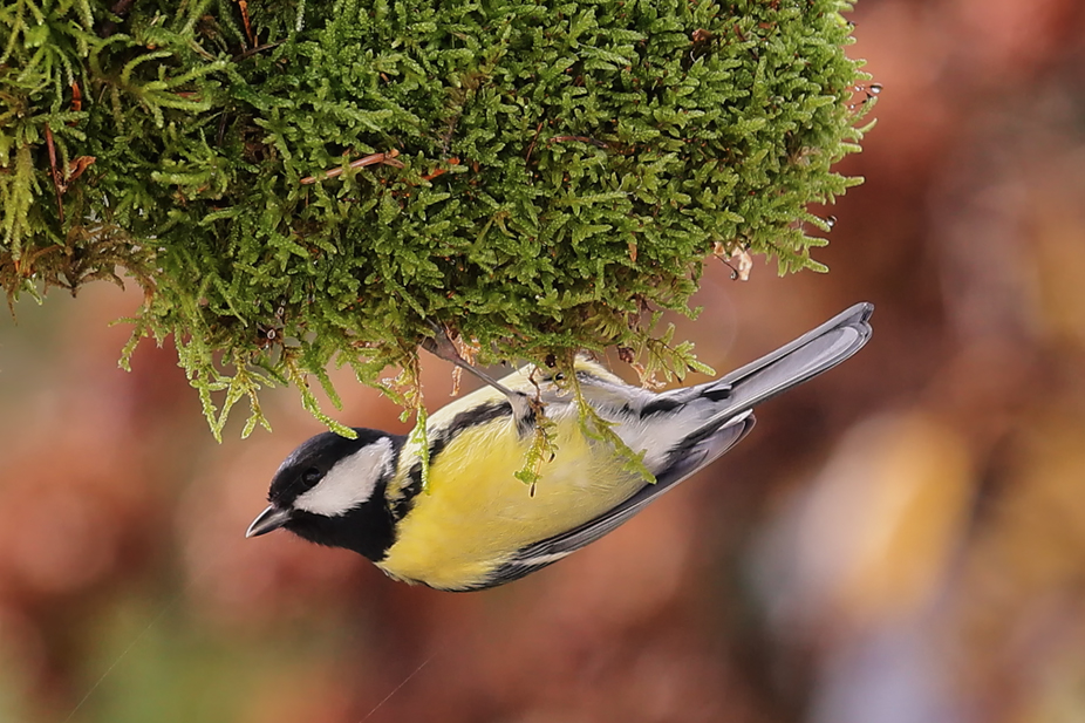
**Question:** Which is the more faraway one, the bird or the point at x=121, y=42?
**Answer:** bird

**Question:** Taking 40 cm as the threshold, is the point at x=391, y=533 beyond it from the camera? Return a boolean.
**Answer:** false

**Question:** What's the depth to the point at x=502, y=245? I need it in cm.
**Answer:** 18.0

**Question:** What's the distance from my viewpoint to the point at x=103, y=110? I need it in cm.
**Answer:** 16.5

